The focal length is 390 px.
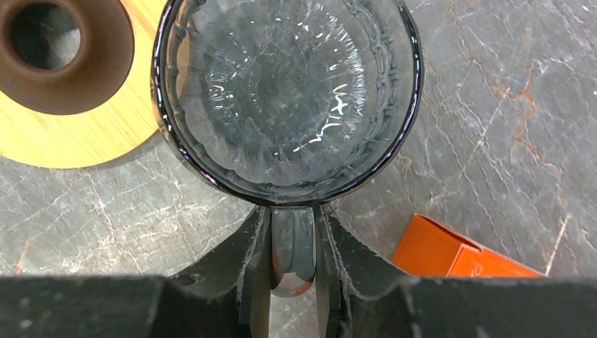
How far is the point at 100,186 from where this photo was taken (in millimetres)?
200

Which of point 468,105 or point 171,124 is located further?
point 468,105

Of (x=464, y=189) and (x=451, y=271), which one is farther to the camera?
(x=464, y=189)

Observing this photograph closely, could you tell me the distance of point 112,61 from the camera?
18.1cm

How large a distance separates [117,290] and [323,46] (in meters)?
0.096

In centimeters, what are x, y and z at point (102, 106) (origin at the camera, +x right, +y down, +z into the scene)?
(-9.5, -3.0, 18.4)

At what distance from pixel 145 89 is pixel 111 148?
1.32 inches

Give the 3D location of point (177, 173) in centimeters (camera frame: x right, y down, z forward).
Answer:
(-6.4, 0.2, 20.4)

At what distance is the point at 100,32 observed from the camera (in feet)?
0.583

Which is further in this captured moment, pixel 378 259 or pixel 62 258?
pixel 62 258

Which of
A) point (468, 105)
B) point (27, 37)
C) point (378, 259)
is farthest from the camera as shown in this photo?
point (468, 105)

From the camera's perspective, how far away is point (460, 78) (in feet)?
0.718

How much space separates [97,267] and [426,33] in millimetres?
219

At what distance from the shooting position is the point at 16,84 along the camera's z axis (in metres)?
0.175

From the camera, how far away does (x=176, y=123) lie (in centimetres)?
9.9

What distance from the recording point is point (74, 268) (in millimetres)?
203

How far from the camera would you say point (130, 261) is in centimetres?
20.6

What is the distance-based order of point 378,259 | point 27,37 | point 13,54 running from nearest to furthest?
point 378,259, point 13,54, point 27,37

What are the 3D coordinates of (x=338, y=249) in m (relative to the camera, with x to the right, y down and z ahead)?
(0.010, 0.019, 0.094)

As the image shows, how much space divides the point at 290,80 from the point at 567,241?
0.223 meters

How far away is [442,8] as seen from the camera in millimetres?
213

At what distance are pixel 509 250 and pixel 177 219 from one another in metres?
0.198

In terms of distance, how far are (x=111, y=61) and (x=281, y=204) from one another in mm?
126
